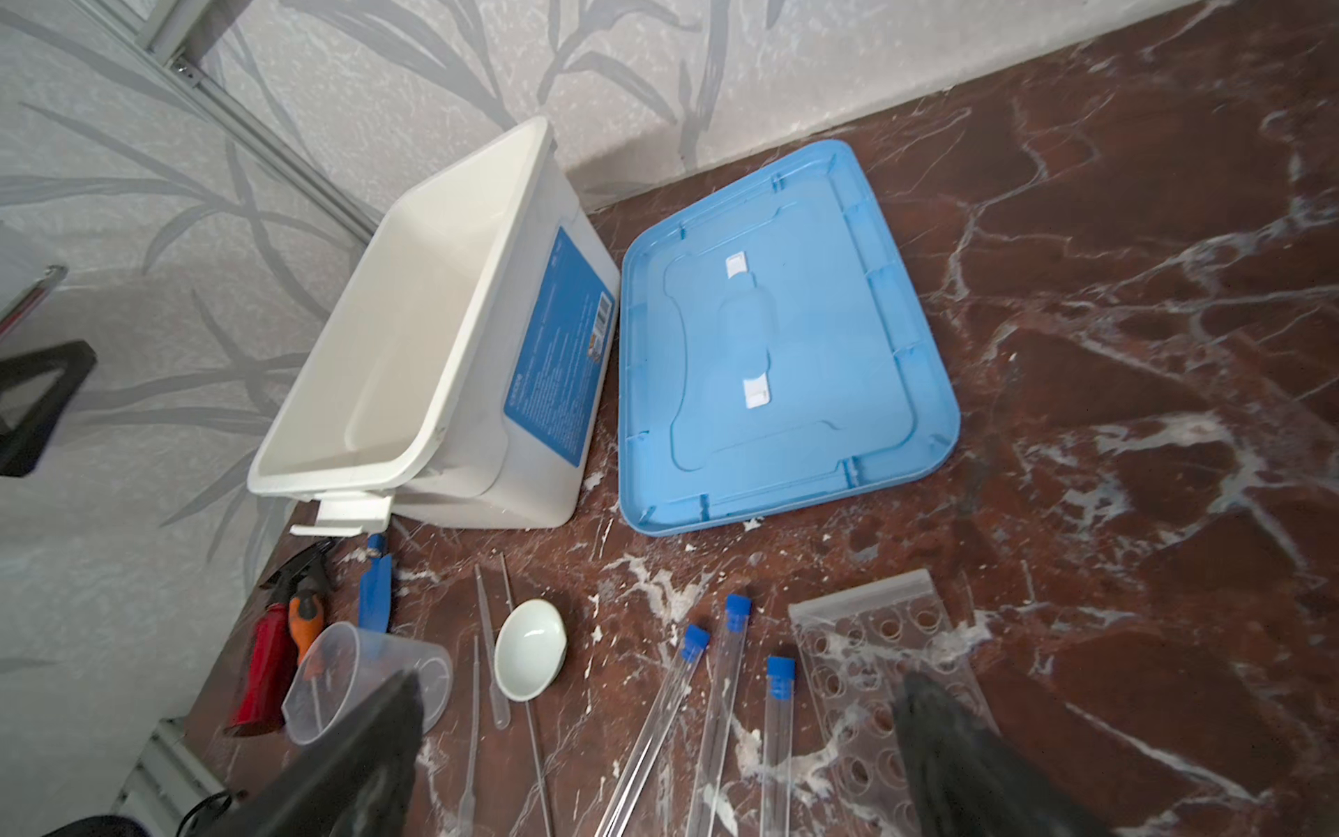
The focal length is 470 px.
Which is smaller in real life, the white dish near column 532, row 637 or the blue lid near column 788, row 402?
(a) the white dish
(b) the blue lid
(a) the white dish
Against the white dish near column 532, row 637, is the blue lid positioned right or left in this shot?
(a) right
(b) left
(a) right
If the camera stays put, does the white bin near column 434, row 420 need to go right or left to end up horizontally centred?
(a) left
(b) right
(b) right
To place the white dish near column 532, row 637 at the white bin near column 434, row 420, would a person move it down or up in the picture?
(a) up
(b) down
(a) up
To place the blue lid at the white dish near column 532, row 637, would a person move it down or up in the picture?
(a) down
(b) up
(a) down
